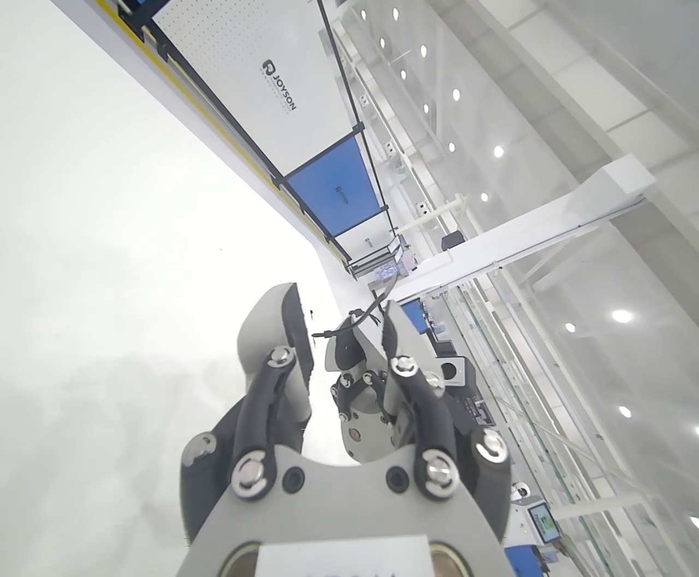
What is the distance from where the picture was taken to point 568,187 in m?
2.840

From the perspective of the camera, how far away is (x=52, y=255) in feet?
0.511

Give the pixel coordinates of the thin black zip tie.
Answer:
(327, 334)

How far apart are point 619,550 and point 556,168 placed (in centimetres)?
561.3

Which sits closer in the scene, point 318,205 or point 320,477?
point 320,477

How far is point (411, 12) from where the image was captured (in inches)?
155.33

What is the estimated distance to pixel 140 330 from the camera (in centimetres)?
18.9

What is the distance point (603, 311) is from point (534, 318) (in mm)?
968

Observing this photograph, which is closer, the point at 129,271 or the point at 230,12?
the point at 129,271

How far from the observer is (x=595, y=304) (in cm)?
316.5

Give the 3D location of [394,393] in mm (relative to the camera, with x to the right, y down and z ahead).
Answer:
(20, 37, 90)

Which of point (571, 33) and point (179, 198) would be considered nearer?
point (179, 198)

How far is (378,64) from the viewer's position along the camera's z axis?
466.0 cm

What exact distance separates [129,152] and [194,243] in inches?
3.95

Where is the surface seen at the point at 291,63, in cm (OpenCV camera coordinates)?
(-28.4, -130.1, 137.1)

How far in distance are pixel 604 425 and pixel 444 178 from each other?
4633 mm

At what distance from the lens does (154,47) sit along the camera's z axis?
1.227 metres

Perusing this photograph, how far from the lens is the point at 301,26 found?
1262mm
